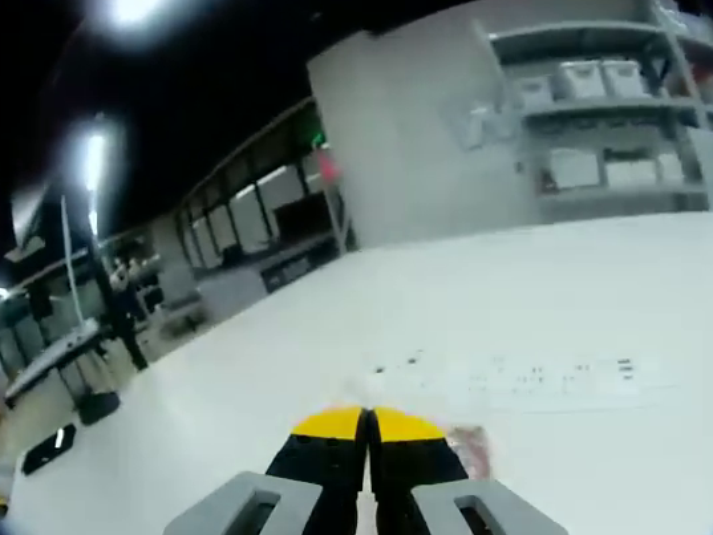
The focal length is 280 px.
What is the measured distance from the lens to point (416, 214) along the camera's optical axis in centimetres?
242.7

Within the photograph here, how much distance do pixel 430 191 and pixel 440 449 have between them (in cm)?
248.8

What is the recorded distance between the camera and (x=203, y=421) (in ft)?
0.809

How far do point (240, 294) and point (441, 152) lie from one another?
2051 mm

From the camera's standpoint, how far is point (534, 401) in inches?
6.34

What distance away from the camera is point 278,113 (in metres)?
3.395

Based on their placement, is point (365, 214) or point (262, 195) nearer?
point (365, 214)

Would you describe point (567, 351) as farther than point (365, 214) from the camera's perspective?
No

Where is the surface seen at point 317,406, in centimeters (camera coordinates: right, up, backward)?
(-3.7, -13.1, -24.2)

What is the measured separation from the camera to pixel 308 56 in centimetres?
229.6

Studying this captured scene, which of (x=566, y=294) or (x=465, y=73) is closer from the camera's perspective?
(x=566, y=294)

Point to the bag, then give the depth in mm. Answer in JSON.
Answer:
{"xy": [470, 448], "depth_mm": 146}

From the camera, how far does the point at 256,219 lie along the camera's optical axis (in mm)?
4132

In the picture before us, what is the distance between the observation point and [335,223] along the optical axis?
103.90 inches

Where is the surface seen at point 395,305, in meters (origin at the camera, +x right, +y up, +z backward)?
(0.060, -0.060, -0.435)

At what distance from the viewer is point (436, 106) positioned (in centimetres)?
211.0

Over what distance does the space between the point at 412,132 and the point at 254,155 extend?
2564 mm

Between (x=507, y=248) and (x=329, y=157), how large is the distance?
2.311 meters
